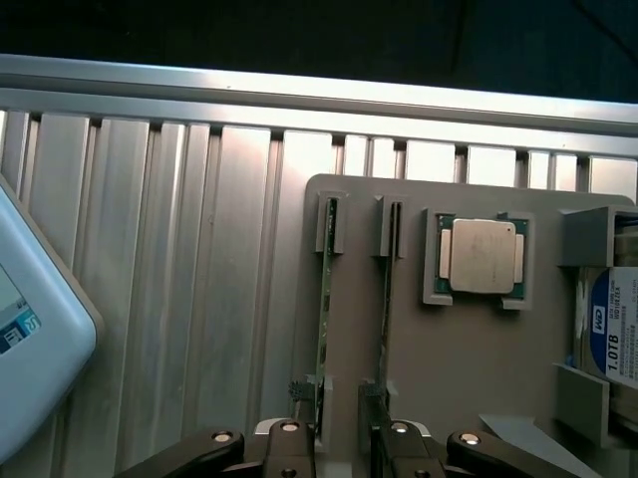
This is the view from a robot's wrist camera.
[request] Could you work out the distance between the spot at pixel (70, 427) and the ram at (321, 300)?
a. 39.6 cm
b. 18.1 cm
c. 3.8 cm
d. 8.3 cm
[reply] b. 18.1 cm
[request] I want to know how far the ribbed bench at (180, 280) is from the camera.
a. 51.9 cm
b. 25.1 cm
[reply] b. 25.1 cm
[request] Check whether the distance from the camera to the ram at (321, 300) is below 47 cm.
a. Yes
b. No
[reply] a. Yes
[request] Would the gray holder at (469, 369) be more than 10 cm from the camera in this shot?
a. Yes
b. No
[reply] a. Yes
